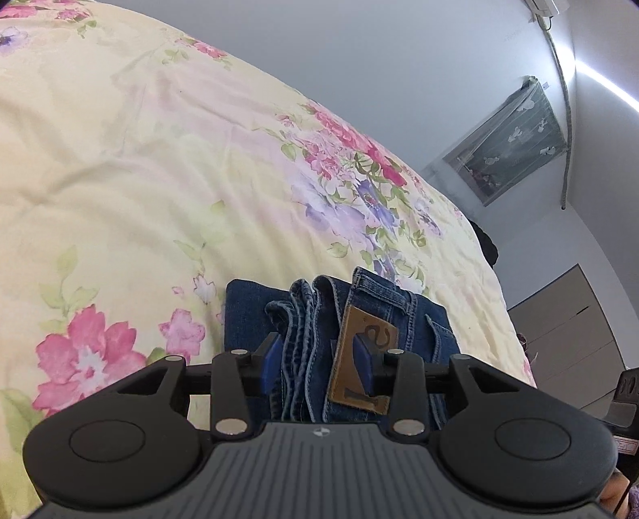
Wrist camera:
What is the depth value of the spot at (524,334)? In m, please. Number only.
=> 2.43
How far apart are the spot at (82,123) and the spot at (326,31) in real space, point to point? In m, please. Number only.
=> 1.53
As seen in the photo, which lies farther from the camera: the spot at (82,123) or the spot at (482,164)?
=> spot at (482,164)
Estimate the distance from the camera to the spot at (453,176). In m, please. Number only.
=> 2.17
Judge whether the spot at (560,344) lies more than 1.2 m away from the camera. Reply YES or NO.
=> YES.
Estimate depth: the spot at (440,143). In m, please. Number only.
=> 1.92
